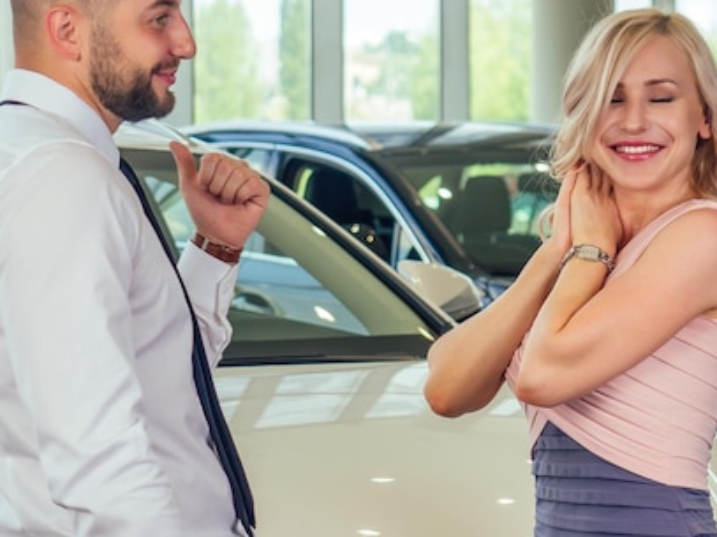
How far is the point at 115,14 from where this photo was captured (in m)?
1.98

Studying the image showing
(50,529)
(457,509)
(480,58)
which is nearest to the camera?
(50,529)

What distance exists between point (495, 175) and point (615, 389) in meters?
4.31

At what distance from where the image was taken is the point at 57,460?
1779mm

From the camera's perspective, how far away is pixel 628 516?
7.50 ft

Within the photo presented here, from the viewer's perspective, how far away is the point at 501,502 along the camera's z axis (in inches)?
110

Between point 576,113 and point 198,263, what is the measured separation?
0.57m

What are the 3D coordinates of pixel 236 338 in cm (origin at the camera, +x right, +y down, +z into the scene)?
(-25, 15, 370)

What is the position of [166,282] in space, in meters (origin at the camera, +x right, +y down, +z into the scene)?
(-0.21, 0.02, 1.96)

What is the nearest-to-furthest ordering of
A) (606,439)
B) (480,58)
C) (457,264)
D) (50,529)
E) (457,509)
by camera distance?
(50,529)
(606,439)
(457,509)
(457,264)
(480,58)

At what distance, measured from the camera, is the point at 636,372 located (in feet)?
7.63

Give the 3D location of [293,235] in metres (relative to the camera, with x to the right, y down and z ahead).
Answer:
(-0.15, -0.08, 4.08)

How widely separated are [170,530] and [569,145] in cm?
99

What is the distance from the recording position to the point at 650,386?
7.62 ft

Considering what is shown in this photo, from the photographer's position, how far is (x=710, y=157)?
248 cm

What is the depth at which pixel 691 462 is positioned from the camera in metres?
2.32

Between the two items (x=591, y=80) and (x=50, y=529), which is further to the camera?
(x=591, y=80)

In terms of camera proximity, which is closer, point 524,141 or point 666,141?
point 666,141

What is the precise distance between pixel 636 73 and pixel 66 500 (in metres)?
1.08

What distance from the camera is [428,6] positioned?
18.9 metres

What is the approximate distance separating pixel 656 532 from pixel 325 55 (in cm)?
1545

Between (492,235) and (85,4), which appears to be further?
(492,235)

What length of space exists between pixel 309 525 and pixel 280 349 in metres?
1.04
